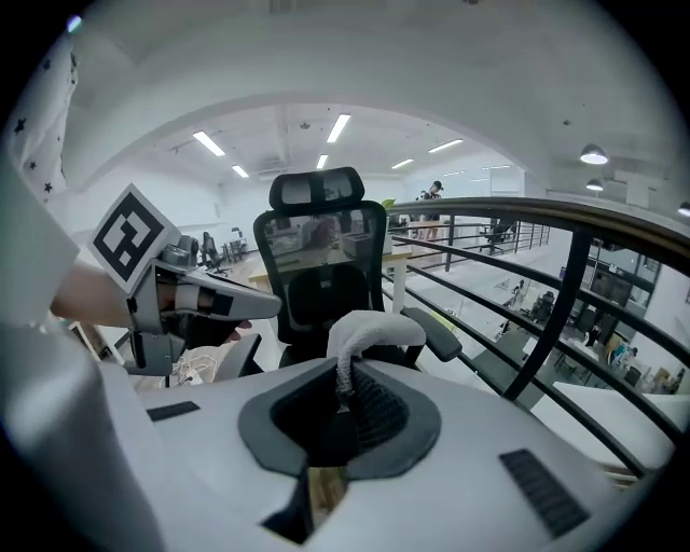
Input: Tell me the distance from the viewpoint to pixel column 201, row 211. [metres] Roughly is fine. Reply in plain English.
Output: That's 3.7 metres.
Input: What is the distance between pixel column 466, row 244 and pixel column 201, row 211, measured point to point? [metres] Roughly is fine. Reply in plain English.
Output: Around 6.7 metres, point to point.
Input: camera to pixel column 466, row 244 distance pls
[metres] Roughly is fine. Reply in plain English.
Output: Looks like 2.5 metres.
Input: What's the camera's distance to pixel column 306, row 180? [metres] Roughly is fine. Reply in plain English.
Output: Looks like 0.6 metres.
